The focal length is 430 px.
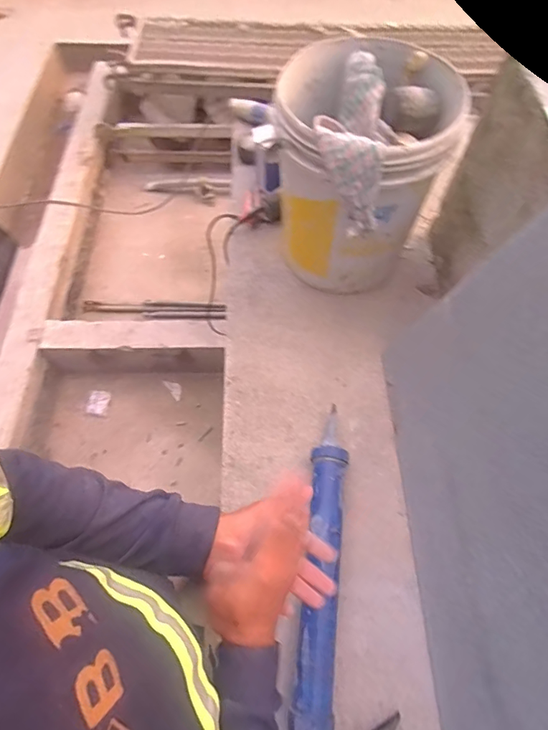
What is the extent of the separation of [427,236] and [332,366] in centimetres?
41.7

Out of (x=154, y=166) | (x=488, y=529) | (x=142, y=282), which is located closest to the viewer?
(x=488, y=529)

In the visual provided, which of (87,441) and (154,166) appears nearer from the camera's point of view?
(87,441)

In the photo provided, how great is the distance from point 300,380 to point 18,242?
6.562ft

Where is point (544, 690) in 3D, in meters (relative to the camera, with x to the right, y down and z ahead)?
(0.285, 0.343, 0.449)

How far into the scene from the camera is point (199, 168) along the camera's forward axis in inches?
84.38

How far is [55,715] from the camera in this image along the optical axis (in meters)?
0.177

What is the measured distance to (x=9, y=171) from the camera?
87.59 inches

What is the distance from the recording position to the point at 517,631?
0.488 meters

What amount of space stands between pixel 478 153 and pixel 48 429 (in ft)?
5.126

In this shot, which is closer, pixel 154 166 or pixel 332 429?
pixel 332 429

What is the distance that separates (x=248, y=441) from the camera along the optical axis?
30.13 inches

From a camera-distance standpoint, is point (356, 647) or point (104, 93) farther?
point (104, 93)

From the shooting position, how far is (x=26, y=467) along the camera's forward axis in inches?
13.68

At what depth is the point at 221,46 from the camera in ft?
6.636

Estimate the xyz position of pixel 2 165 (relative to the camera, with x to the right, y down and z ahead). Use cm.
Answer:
(-140.6, -103.5, 221.0)

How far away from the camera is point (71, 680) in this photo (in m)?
0.192

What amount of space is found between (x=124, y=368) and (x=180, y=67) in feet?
4.750

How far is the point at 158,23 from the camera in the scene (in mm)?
2006

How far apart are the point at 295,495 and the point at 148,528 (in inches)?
5.68

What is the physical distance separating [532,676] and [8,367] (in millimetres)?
1588

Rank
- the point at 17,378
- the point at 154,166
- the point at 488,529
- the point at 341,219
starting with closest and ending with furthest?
1. the point at 488,529
2. the point at 341,219
3. the point at 17,378
4. the point at 154,166

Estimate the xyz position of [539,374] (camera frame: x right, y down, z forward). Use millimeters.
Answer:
(308, 11, 495)
